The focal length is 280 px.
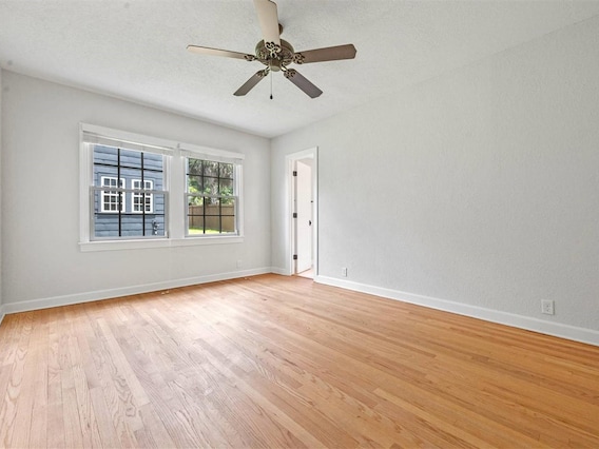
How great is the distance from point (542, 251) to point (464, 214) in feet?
2.44

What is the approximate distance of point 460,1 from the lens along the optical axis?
2.03 metres

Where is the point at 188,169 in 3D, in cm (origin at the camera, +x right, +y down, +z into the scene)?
(-179, -90, 458)

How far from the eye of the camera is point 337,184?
13.9 feet

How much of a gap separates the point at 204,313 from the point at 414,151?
10.2 feet

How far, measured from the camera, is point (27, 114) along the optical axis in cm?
330

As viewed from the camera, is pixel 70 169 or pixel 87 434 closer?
pixel 87 434

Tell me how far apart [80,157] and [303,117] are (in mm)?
3028

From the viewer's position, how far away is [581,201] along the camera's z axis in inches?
87.4

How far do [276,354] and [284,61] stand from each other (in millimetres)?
2371

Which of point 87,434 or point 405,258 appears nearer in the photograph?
point 87,434

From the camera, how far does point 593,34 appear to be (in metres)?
2.14

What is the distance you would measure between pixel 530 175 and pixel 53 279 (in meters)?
5.29

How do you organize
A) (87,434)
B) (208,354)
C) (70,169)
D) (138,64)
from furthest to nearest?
(70,169), (138,64), (208,354), (87,434)

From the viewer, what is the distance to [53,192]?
3442mm

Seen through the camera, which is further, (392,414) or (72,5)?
(72,5)

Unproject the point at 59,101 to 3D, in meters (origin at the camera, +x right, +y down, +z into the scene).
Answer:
(-2.88, -1.48, 3.47)

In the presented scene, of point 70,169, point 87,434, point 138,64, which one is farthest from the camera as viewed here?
point 70,169

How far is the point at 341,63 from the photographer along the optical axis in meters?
2.85

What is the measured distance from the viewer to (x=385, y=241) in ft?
12.0

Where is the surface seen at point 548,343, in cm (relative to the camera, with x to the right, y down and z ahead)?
(208, 99, 221)

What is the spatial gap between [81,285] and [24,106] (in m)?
2.15

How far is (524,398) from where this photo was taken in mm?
1524
